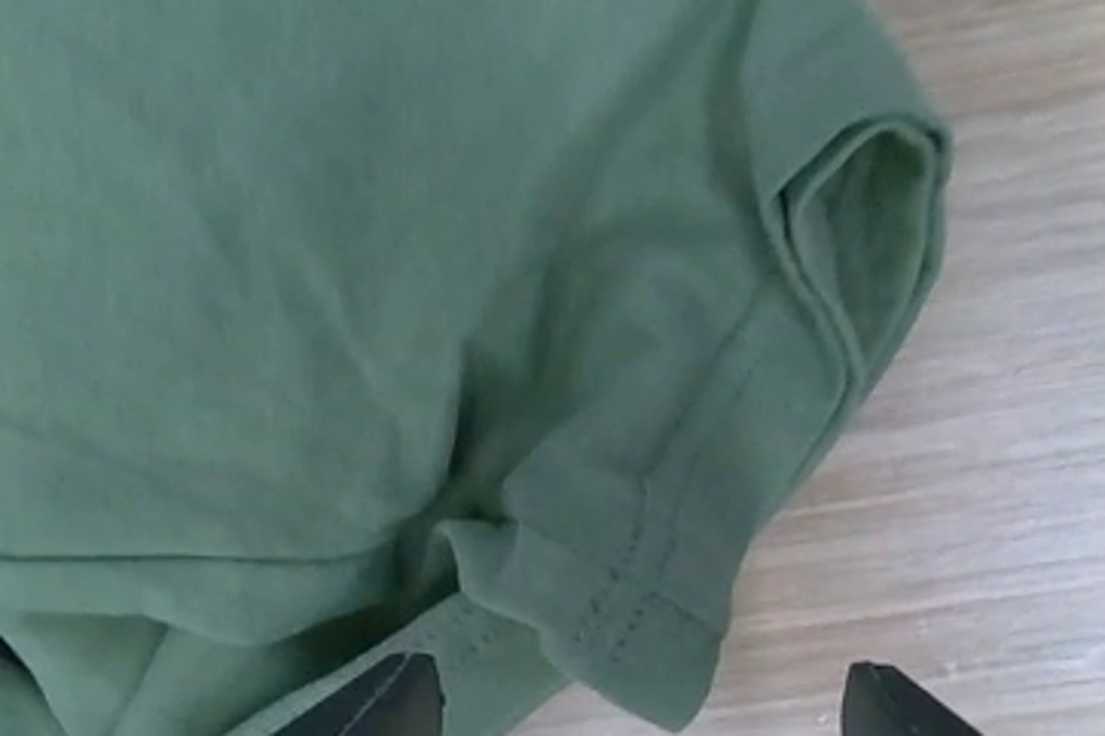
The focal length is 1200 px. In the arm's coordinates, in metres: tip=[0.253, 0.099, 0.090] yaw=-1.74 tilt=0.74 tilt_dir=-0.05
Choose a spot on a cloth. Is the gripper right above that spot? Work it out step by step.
Cloth: at (260, 251)
Spot straight below the gripper: (665, 618)
Gap right in the picture ≈ -0.065 m
Gap up in the picture ≈ 0.057 m
Picture right, in the arm's axes = (cos(yaw), sin(yaw)) = (cos(-1.74), sin(-1.74)) = (-0.168, -0.986)
Picture up, in the arm's axes = (-sin(yaw), cos(yaw)) = (0.986, -0.168)
Move = gap right × picture right + gap up × picture up = -0.065 × (-0.168, -0.986) + 0.057 × (0.986, -0.168) = (0.067, 0.055) m
Target = tip + move = (0.253, 0.099) + (0.067, 0.055) = (0.320, 0.154) m
Distance to move = √(0.067² + 0.055²) = 0.087 m
Lined up (within 0.02 m)? 0.087 ≥ 0.02, so no
